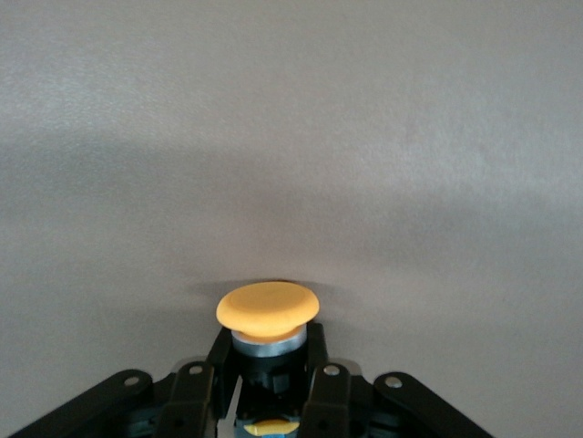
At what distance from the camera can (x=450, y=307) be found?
0.513 feet

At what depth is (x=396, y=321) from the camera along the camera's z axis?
0.157m

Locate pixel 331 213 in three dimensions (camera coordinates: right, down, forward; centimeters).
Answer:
(1.5, -0.4, 14.8)

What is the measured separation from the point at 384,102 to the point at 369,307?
3.41 inches

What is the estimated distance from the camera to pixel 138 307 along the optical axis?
5.99 inches

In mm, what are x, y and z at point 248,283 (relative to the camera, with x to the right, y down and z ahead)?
(-20, 26, 152)

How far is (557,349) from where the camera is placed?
161mm

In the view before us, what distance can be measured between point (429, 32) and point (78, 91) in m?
0.139

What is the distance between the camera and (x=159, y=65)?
5.37 inches

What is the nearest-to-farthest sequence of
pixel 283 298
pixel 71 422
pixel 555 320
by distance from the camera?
1. pixel 71 422
2. pixel 283 298
3. pixel 555 320

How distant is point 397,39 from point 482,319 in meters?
0.125

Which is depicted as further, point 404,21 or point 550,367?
point 550,367

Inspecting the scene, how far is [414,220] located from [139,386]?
119mm

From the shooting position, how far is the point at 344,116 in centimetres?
14.2

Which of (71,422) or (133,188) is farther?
(133,188)

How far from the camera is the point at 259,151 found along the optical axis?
0.143m

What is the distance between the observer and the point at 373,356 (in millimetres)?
159

